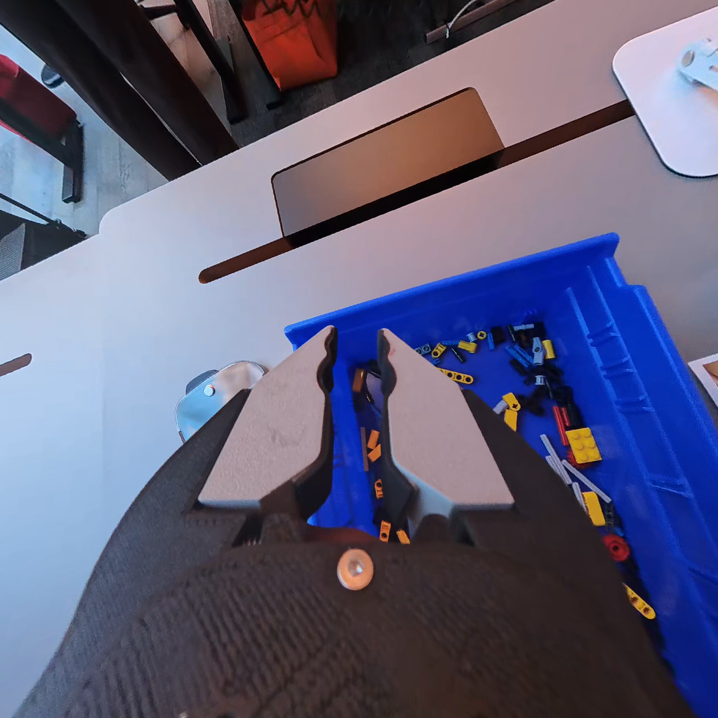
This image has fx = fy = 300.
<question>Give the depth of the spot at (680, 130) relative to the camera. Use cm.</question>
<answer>27.1 cm</answer>
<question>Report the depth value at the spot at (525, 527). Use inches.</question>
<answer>2.3 in</answer>
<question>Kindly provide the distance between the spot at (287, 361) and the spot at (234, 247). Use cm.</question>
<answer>32.5 cm</answer>
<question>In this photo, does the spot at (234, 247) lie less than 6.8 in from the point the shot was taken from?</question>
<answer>no</answer>
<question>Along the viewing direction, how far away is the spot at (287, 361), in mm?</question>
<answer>107 mm</answer>
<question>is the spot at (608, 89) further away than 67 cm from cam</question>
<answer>no</answer>
